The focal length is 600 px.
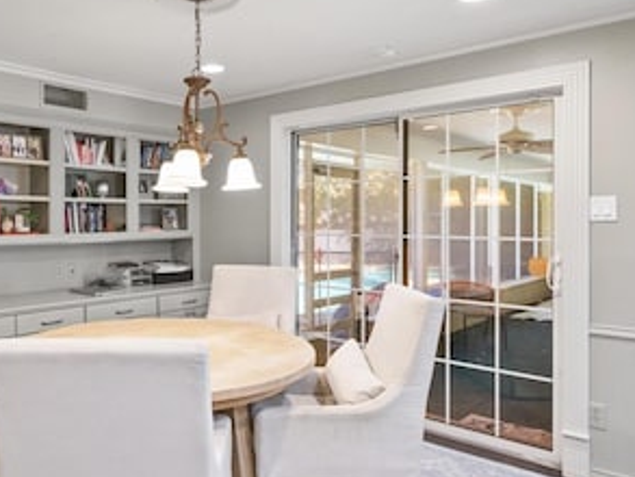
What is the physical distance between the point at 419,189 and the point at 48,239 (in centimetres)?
240

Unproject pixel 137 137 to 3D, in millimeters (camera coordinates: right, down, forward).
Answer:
(-1381, -769, 4362)

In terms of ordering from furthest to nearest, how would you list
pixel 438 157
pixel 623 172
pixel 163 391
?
1. pixel 438 157
2. pixel 623 172
3. pixel 163 391

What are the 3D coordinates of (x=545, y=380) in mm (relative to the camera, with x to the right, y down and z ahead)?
(1180, 765, 3603)

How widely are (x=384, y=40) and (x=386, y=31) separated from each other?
0.48ft

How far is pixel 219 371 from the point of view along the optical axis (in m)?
2.20

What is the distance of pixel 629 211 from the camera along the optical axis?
321cm

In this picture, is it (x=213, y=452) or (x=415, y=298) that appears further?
(x=415, y=298)

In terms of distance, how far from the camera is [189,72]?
12.4 ft

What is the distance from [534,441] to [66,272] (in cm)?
312

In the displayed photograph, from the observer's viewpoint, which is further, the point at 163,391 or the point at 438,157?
the point at 438,157

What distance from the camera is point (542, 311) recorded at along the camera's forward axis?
3581 millimetres

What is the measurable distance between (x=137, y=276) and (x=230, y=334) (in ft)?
5.71

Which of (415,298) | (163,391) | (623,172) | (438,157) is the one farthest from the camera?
(438,157)

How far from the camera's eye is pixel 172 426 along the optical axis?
4.78 feet

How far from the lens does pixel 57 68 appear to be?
138 inches

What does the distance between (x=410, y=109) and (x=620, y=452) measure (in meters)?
2.08

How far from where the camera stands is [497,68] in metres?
3.51

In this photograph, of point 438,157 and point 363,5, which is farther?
point 438,157

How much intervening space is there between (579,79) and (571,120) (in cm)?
20

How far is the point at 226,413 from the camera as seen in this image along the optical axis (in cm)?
225

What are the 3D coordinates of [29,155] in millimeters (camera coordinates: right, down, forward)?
(-1927, -558, 3688)

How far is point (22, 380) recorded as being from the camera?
1379mm
